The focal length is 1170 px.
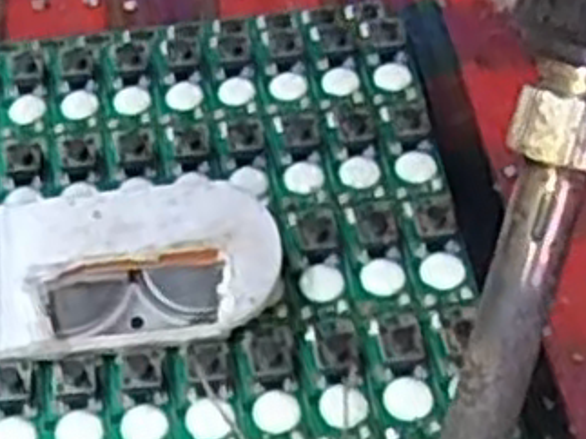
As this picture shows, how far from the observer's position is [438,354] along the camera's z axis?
177mm

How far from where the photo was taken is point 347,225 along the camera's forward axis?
0.631 feet

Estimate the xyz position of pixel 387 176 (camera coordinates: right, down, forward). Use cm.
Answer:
(1.6, -0.7, 20.0)

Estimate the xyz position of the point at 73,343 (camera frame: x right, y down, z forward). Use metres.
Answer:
(-0.032, 0.018, 0.173)

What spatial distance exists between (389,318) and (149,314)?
0.119ft

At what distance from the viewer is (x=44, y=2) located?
275 millimetres

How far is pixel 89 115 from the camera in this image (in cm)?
20.9

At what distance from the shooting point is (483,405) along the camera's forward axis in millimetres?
142

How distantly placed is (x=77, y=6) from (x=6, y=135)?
0.257ft

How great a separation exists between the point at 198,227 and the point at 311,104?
4.3 cm

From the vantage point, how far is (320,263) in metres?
0.188

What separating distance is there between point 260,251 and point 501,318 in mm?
46

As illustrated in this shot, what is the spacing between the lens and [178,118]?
208mm

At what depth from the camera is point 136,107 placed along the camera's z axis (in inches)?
8.28

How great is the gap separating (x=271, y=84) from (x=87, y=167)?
0.038 meters

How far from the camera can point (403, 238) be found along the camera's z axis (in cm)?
19.1

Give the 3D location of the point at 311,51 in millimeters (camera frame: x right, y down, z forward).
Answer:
(3, -31, 218)
